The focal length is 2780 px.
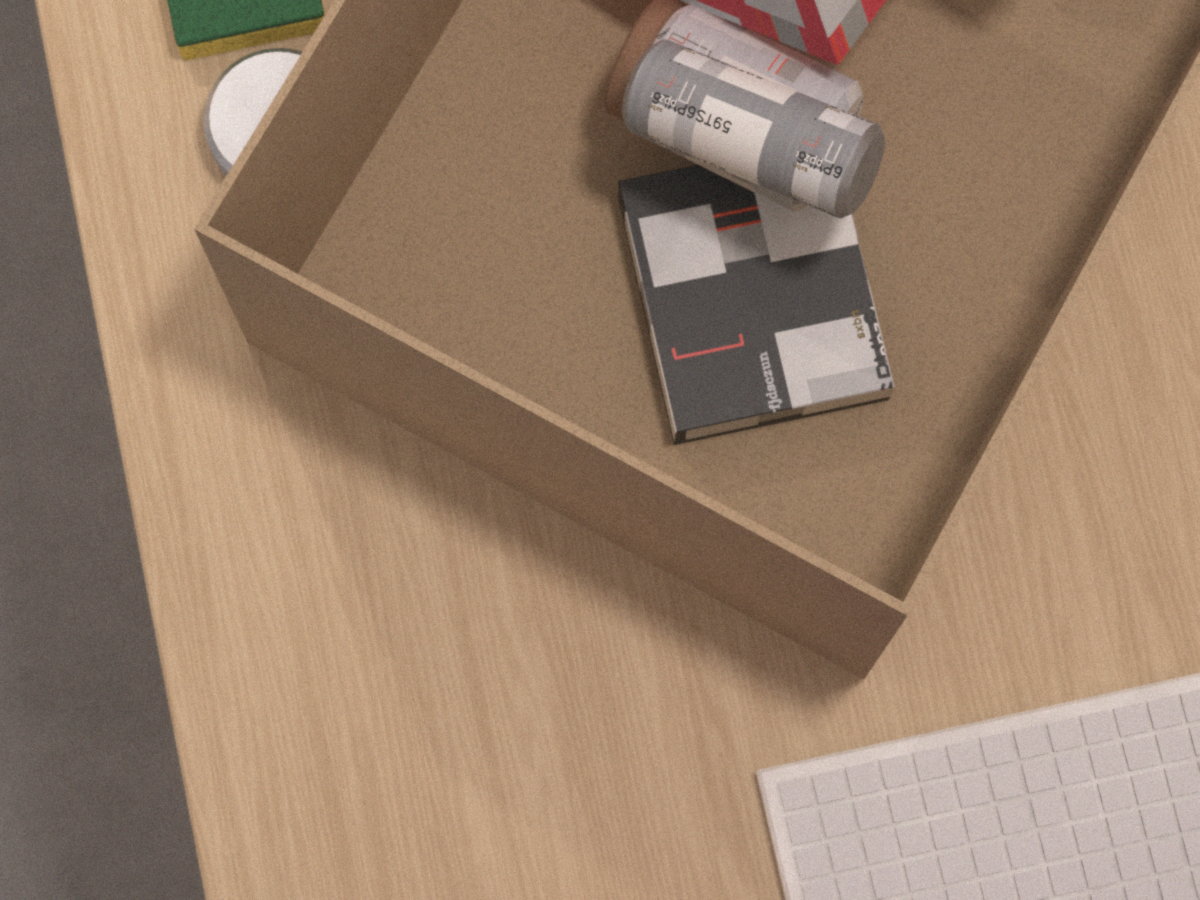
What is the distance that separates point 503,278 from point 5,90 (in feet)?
3.416

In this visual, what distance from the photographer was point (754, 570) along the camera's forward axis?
1.430 metres

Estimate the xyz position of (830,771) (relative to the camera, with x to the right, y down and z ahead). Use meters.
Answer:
(0.126, 0.176, 1.523)

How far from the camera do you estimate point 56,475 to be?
2.418 metres

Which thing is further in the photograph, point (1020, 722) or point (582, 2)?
point (582, 2)

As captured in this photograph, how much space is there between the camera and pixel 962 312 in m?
1.595

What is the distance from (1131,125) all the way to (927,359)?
0.187 metres

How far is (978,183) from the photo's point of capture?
161.3 centimetres

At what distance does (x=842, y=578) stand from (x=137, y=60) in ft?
1.856

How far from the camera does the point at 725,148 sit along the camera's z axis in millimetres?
1459

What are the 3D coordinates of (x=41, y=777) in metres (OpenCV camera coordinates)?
(-0.475, 0.278, 2.360)

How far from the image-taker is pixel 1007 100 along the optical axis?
1.624 meters

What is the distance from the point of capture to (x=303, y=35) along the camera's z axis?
5.354 feet

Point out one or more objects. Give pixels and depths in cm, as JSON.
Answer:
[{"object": "can", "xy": [753, 128], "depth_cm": 144.9}]

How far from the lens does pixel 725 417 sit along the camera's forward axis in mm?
1548

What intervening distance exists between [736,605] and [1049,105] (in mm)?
352

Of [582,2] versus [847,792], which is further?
[582,2]
